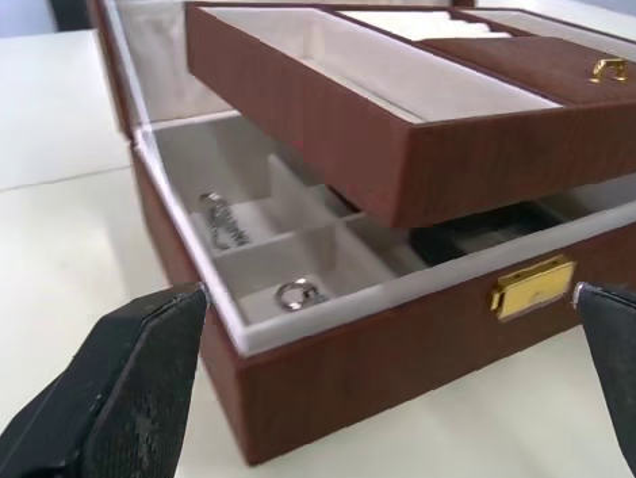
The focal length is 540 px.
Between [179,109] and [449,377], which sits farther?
[179,109]

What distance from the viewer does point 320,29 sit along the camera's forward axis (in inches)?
9.25

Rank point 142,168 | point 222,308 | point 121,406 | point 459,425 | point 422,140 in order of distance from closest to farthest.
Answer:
point 121,406
point 422,140
point 222,308
point 459,425
point 142,168

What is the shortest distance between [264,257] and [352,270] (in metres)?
0.04

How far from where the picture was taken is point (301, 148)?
168mm

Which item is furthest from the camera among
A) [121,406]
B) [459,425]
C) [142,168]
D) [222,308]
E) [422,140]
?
[142,168]

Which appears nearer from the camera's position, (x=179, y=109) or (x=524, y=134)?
(x=524, y=134)

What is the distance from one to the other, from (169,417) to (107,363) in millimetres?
18

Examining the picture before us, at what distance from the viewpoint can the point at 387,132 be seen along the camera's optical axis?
12.5 cm

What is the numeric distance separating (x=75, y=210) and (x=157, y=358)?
0.892ft

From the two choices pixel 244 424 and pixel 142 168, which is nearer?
pixel 244 424

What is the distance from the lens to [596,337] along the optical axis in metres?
0.09

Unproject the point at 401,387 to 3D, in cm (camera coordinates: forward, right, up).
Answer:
(19.6, 3.1, -5.5)

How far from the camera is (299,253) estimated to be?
0.25 m

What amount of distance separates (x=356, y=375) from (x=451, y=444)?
0.05 meters

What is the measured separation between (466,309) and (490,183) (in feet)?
0.20

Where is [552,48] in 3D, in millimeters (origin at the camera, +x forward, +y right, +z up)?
(233, 104, 85)

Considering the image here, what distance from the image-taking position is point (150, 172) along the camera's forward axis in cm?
25.0

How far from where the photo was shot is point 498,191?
146mm

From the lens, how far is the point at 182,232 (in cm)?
20.4

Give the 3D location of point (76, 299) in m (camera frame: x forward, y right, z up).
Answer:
(0.255, -0.113, -0.029)

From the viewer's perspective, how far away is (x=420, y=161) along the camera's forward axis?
0.409ft

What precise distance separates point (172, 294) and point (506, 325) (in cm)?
15.5
